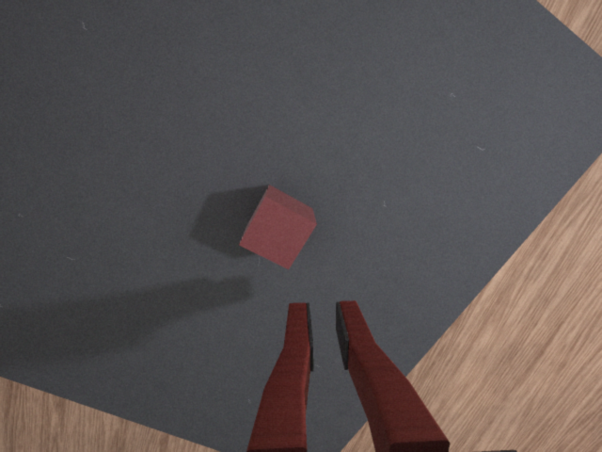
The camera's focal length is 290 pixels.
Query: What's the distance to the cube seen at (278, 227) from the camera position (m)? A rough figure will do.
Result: Roughly 0.16 meters from the viewpoint.
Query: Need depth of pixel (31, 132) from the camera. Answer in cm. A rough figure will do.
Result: Approximately 17 centimeters.
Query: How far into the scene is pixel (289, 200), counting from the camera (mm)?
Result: Looks like 174 millimeters.
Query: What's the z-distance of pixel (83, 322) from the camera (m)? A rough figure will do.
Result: Its depth is about 0.21 meters.
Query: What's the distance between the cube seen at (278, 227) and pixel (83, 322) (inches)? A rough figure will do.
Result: Roughly 7 inches in a straight line.
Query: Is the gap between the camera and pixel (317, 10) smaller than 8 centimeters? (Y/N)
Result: N.
